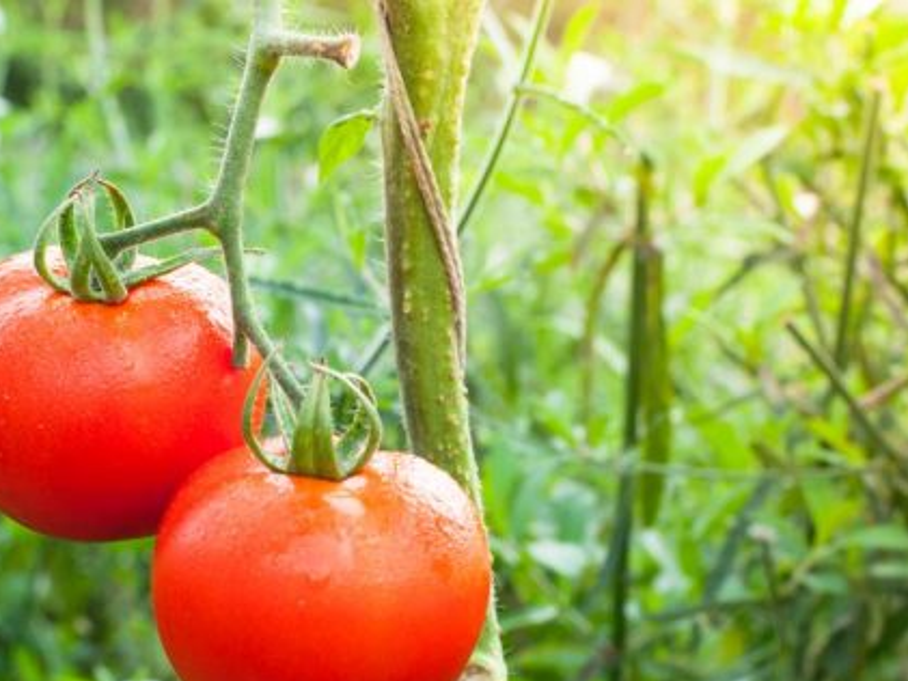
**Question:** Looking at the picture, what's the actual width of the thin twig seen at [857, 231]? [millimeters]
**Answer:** Just about 3 mm.

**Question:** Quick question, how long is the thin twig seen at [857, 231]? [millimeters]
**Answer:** close to 89 mm

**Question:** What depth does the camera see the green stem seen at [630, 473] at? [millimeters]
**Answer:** 782 mm from the camera.

